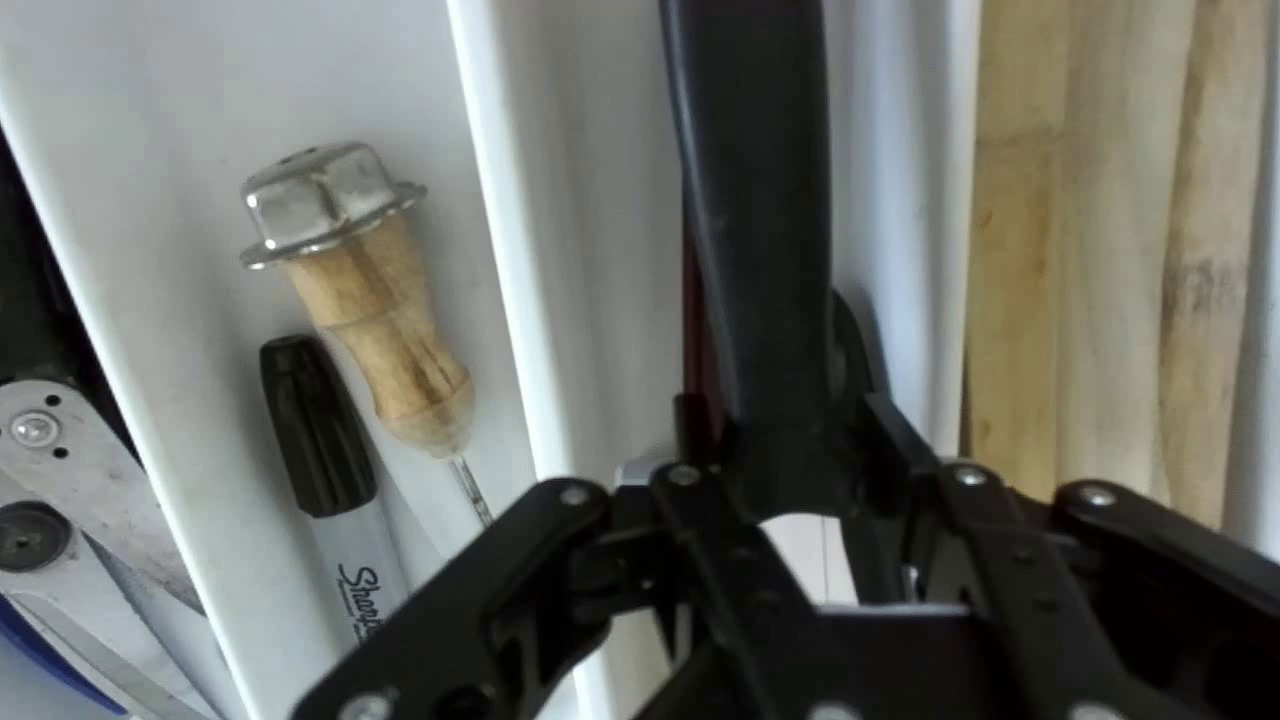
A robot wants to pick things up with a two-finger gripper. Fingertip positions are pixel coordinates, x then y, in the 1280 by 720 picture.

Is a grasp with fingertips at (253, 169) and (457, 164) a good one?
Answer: Yes

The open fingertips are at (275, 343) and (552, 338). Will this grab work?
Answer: No

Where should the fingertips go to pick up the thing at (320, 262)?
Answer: [[311, 338], [494, 320]]

